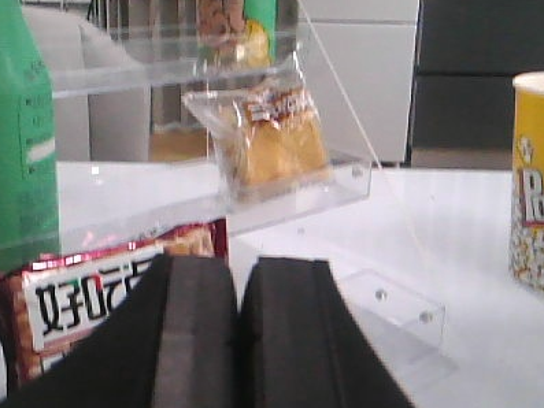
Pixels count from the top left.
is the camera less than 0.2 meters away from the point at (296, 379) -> yes
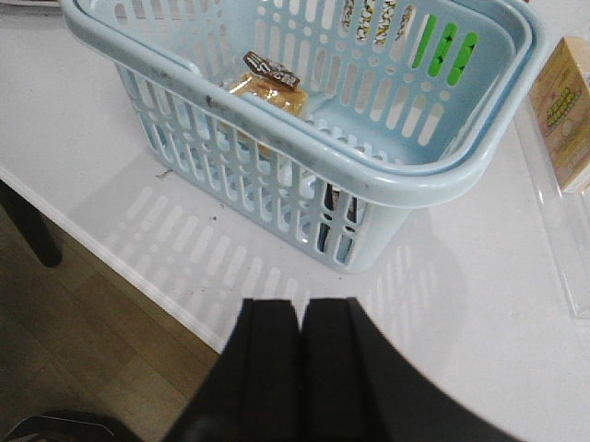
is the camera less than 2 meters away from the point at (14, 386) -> yes
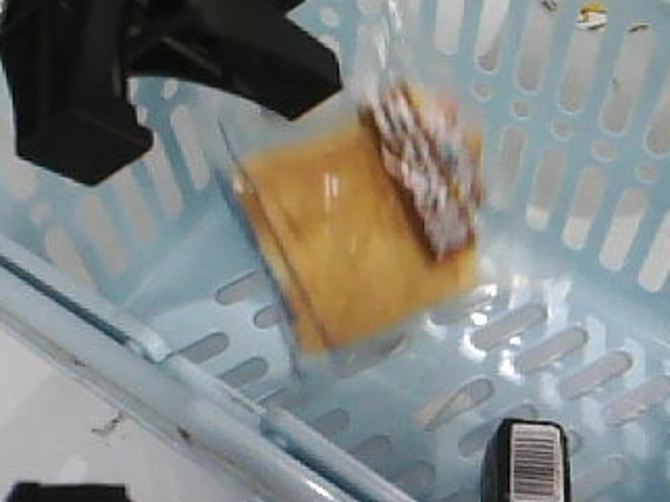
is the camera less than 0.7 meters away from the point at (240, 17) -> yes
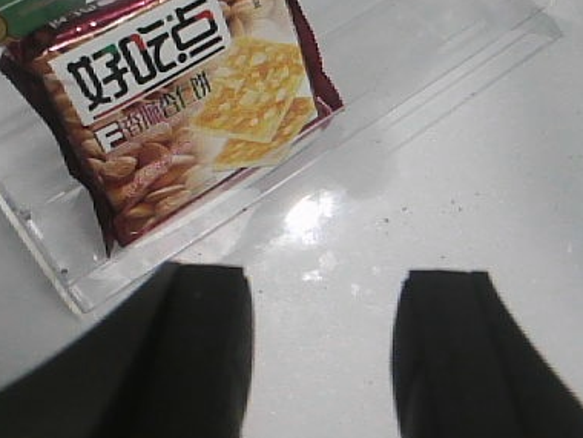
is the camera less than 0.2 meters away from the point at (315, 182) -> no
